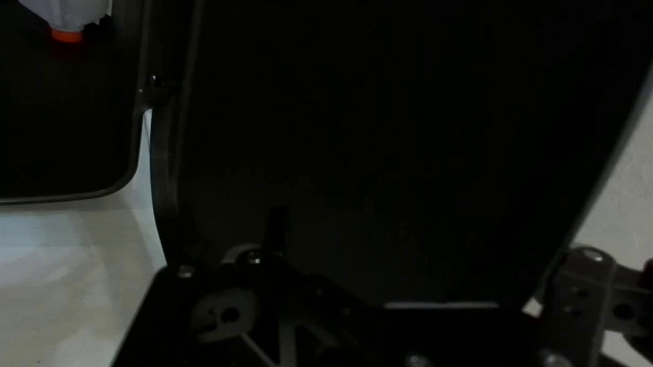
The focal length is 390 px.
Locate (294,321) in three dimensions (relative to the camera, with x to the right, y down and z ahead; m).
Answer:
(-0.008, 0.033, 0.091)

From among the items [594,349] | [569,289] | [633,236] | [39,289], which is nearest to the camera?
[594,349]

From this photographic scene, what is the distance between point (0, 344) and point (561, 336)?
1.655ft

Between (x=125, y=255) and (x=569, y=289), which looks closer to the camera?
(x=569, y=289)

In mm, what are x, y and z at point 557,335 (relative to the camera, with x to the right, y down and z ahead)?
(46, 30, 77)

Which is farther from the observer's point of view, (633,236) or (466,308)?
(633,236)

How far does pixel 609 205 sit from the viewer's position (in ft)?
1.023

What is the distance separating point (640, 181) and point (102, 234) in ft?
1.649

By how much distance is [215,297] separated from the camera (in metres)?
0.108

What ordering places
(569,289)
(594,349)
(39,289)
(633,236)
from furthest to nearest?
(39,289), (633,236), (569,289), (594,349)

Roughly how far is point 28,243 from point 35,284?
4.2 centimetres

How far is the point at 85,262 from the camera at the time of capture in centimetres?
41.1

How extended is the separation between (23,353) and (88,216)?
0.152 m

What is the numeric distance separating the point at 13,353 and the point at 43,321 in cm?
4.4

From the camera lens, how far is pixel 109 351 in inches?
17.09

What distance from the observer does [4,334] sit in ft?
1.271

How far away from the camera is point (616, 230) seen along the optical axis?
0.310 metres

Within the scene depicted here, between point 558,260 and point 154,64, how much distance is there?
0.311 meters

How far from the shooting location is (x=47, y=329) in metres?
0.402

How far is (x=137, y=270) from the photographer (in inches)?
16.97

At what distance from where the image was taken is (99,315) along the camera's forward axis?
0.419 m

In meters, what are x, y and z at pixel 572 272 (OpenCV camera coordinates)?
(0.068, 0.025, 0.108)
